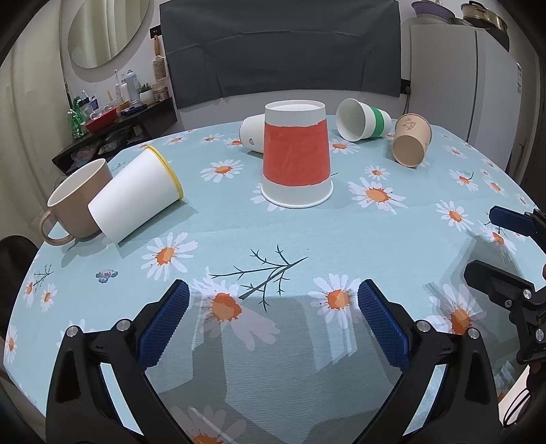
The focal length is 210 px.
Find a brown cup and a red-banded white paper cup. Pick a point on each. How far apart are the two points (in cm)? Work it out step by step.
Brown cup: pixel (411, 143), depth ≈ 22.7 cm
Red-banded white paper cup: pixel (296, 159), depth ≈ 17.1 cm
Offset in the image plane ≈ 17.9 cm
Depth offset = 22.7 − 17.1 = 5.6 cm
Distance = √(offset in the image plane² + depth offset²) = √(17.9² + 5.6²) = 18.8 cm
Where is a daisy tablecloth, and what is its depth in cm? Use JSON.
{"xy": [273, 239], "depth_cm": 17.0}
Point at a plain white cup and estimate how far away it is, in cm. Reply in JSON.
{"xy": [253, 133], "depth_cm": 26.1}
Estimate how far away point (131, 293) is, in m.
0.135
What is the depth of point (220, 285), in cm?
14.1
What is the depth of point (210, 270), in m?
0.151
